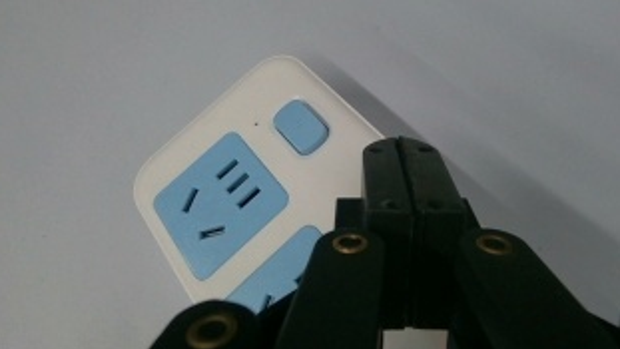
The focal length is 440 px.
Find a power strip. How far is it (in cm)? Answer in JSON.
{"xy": [240, 186], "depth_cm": 12.8}
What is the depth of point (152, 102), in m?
0.193
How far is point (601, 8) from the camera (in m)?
0.154
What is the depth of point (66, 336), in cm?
15.6
